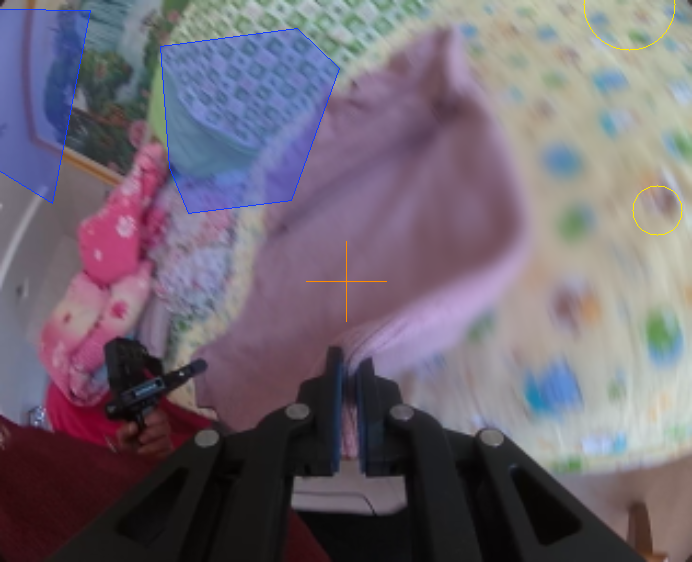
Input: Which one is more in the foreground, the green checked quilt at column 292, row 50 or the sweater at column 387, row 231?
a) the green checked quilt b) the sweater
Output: b)
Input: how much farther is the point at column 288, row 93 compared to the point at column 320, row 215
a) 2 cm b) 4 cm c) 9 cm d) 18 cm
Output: d)
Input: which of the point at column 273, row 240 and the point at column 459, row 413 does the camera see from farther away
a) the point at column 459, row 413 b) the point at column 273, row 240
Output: b)
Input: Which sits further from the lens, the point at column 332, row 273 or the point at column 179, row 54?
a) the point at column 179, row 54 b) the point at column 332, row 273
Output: a)
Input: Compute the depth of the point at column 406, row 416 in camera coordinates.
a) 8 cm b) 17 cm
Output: a)
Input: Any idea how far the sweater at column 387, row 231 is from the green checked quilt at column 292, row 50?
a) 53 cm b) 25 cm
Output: a)
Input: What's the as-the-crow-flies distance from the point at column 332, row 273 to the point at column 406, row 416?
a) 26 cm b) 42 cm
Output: a)
